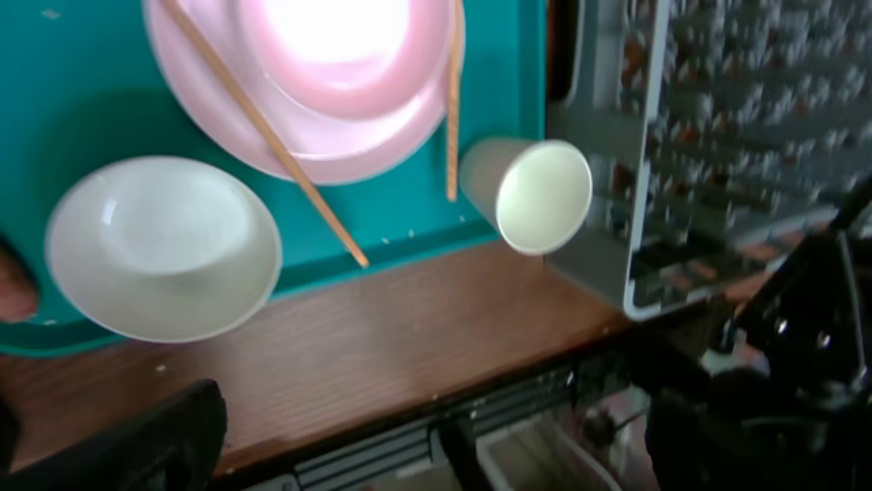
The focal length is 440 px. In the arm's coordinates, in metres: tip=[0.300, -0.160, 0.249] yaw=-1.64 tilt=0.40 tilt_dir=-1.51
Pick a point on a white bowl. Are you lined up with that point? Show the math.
White bowl: pixel (165, 243)
Where the gripper would land: (304, 170)
Offset right in the image: about -0.090 m
Offset up in the image: about -0.041 m
Image right, in the arm's axes = (cos(yaw), sin(yaw)) = (cos(-1.64), sin(-1.64)) = (-0.069, -0.998)
Image up, in the arm's axes = (-sin(yaw), cos(yaw)) = (0.998, -0.069)
Move = offset right * image right + offset up * image up = -0.090 * (-0.069, -0.998) + (-0.041) * (0.998, -0.069) = (-0.035, 0.093) m
Goal = tip + move = (0.300, -0.160) + (-0.035, 0.093) = (0.265, -0.067) m
Length of the move = sqrt((-0.035)^2 + 0.093^2) = 0.099 m
Lined up (within 0.02 m)? 0.099 >= 0.02, so no
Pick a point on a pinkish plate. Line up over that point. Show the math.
Pinkish plate: pixel (346, 150)
Where the gripper would land: (304, 170)
Offset right in the image: about 0.033 m
Offset up in the image: about 0.007 m
Image right, in the arm's axes = (cos(yaw), sin(yaw)) = (cos(-1.64), sin(-1.64)) = (-0.069, -0.998)
Image up, in the arm's axes = (-sin(yaw), cos(yaw)) = (0.998, -0.069)
Move = offset right * image right + offset up * image up = 0.033 * (-0.069, -0.998) + 0.007 * (0.998, -0.069) = (0.005, -0.033) m
Goal = tip + move = (0.300, -0.160) + (0.005, -0.033) = (0.305, -0.193) m
Length of the move = sqrt(0.005^2 + (-0.033)^2) = 0.033 m
Lined up before the move (within 0.02 m)? 0.033 >= 0.02, so no
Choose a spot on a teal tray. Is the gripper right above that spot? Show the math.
Teal tray: pixel (91, 113)
Where the gripper would land: (304, 170)
Offset right in the image: about -0.114 m
Offset up in the image: about 0.038 m
Image right, in the arm's axes = (cos(yaw), sin(yaw)) = (cos(-1.64), sin(-1.64)) = (-0.069, -0.998)
Image up, in the arm's axes = (-sin(yaw), cos(yaw)) = (0.998, -0.069)
Move = offset right * image right + offset up * image up = -0.114 * (-0.069, -0.998) + 0.038 * (0.998, -0.069) = (0.046, 0.111) m
Goal = tip + move = (0.300, -0.160) + (0.046, 0.111) = (0.346, -0.049) m
Length of the move = sqrt(0.046^2 + 0.111^2) = 0.120 m
Lined up (within 0.02 m)? 0.120 >= 0.02, so no
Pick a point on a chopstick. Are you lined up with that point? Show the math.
Chopstick: pixel (185, 25)
Where the gripper would land: (304, 170)
Offset right in the image: about -0.053 m
Offset up in the image: about 0.085 m
Image right, in the arm's axes = (cos(yaw), sin(yaw)) = (cos(-1.64), sin(-1.64)) = (-0.069, -0.998)
Image up, in the arm's axes = (-sin(yaw), cos(yaw)) = (0.998, -0.069)
Move = offset right * image right + offset up * image up = -0.053 * (-0.069, -0.998) + 0.085 * (0.998, -0.069) = (0.088, 0.047) m
Goal = tip + move = (0.300, -0.160) + (0.088, 0.047) = (0.388, -0.113) m
Length of the move = sqrt(0.088^2 + 0.047^2) = 0.100 m
Lined up (within 0.02 m)? 0.100 >= 0.02, so no
